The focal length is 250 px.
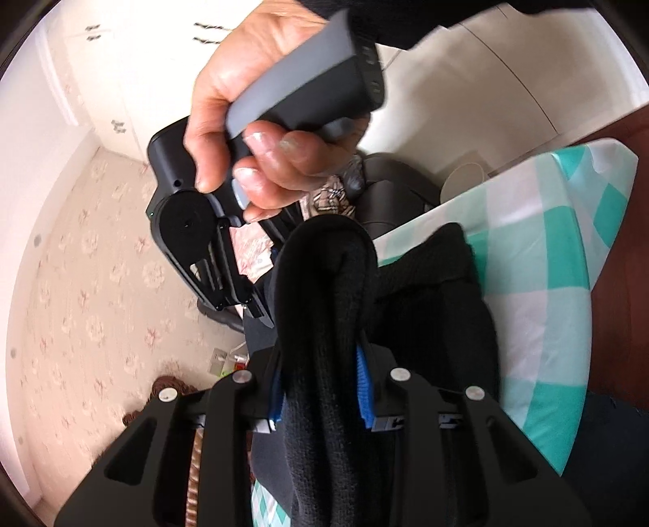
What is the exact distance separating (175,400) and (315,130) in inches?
4.57

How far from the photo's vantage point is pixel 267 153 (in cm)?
9.6

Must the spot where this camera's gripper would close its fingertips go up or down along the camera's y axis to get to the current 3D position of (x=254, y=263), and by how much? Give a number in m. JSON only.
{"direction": "up", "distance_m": 0.049}

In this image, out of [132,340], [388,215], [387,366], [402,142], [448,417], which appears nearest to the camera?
[448,417]

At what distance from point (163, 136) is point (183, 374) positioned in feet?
5.349

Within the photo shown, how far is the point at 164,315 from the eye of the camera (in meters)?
1.345

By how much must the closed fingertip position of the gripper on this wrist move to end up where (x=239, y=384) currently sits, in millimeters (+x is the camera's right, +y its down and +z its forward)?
(-27, 3, -58)

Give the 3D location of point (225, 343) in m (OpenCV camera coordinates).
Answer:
(-0.621, 0.478, 1.450)

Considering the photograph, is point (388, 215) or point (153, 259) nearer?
point (388, 215)

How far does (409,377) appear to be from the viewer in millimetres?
76

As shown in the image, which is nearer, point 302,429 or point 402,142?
point 302,429

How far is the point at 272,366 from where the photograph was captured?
88 millimetres

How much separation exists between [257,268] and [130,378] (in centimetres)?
133.4

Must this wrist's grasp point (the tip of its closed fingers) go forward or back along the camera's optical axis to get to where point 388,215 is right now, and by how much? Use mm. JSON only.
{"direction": "forward", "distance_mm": 647}

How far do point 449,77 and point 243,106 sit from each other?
85.6 centimetres

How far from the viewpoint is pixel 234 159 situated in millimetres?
115

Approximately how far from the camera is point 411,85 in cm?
65.7

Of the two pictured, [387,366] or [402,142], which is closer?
[387,366]

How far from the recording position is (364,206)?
0.863 m

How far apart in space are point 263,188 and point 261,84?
0.163ft

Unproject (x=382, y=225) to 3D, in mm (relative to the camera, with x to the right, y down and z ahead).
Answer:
(187, -137, 773)

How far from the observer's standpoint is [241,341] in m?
1.482

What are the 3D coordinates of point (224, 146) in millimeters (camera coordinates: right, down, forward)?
(-50, -62, 110)

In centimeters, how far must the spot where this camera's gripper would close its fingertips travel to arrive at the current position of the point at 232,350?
152.5

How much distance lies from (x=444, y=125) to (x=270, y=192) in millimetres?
956

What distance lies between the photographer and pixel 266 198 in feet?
0.372

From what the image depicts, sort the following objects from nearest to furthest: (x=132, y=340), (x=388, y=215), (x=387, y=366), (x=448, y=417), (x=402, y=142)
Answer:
(x=448, y=417)
(x=387, y=366)
(x=388, y=215)
(x=402, y=142)
(x=132, y=340)
